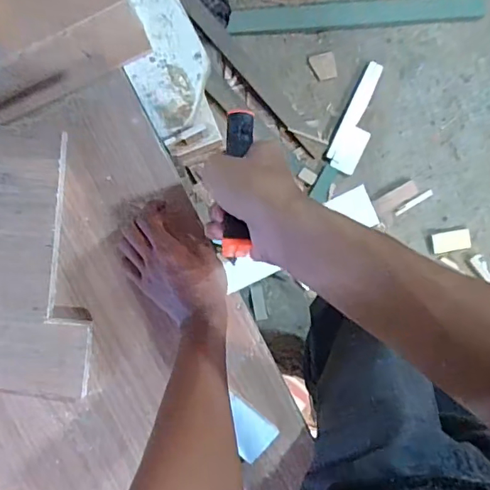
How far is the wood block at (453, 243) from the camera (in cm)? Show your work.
Endpoints: (432, 244), (470, 238)
Real size ≈ 10.3 cm
Size in pixels = √((470 - 432)² + (244 - 238)²) = 38 px
Focal length ≈ 490 px
Depth = focal length × real size / size in pixels = 490 × 10.3 / 38 = 132.8 cm
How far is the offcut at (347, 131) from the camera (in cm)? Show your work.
Endpoints: (382, 66), (336, 169)
Real size ≈ 28.9 cm
Size in pixels = √((382 - 336)² + (169 - 66)²) = 113 px
Depth = focal length × real size / size in pixels = 490 × 28.9 / 113 = 125.3 cm
